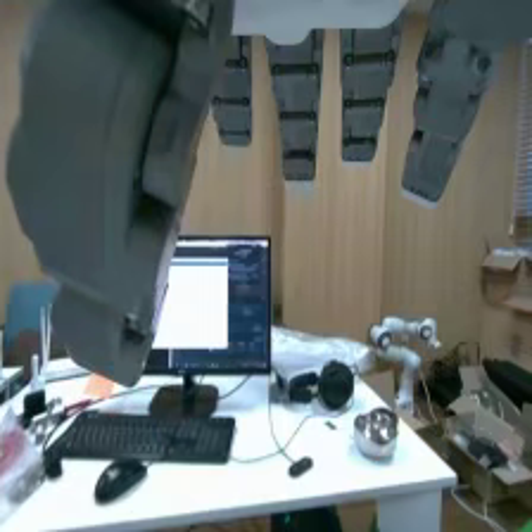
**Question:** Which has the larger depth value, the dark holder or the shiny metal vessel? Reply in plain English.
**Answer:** The dark holder is farther.

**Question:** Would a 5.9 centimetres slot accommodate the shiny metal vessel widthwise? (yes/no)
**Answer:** No.

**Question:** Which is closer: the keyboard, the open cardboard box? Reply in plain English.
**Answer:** The nearer one is the keyboard.

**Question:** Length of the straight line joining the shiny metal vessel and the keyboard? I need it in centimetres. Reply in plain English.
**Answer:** Roughly 58.5 centimetres.

